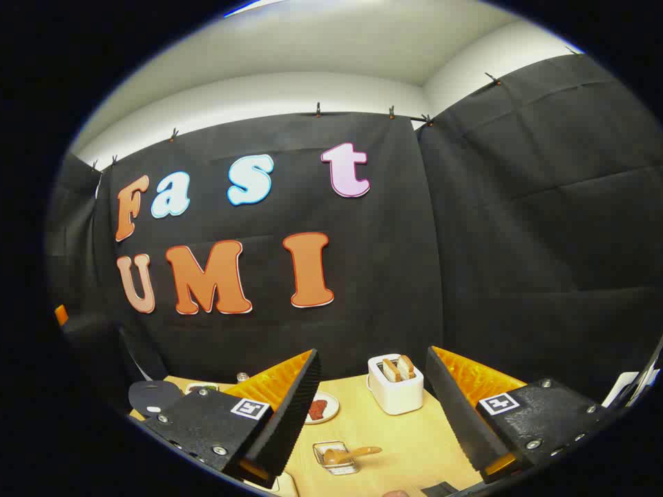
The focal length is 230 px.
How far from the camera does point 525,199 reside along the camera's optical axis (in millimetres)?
476

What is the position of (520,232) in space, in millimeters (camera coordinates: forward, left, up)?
(509, -588, 61)

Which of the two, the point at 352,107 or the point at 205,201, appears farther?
the point at 352,107

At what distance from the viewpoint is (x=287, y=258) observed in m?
0.816

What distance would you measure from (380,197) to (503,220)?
49.6cm

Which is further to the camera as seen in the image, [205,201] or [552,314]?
[205,201]

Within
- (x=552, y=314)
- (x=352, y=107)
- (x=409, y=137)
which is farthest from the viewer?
(x=352, y=107)

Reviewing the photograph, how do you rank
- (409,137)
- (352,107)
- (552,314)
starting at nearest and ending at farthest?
(552,314) → (409,137) → (352,107)

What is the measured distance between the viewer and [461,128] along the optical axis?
26.95 inches

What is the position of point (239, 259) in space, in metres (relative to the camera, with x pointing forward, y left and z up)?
(0.790, 0.352, -0.047)

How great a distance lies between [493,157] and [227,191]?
1021mm

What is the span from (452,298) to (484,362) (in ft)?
1.144

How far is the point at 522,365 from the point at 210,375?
127.3 centimetres

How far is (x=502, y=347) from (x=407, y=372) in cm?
39.6

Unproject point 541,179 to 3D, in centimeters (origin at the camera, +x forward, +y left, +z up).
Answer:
(40.7, -61.5, 25.1)

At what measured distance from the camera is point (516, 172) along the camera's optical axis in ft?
1.608

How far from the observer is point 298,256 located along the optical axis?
2.691 feet

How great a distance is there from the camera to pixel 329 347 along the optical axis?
81.5 centimetres

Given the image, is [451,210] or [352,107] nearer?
[451,210]

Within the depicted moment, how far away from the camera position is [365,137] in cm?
88.1

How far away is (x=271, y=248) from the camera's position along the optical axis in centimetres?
81.0

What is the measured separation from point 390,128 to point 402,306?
0.944 meters

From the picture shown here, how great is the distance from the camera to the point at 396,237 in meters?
0.860
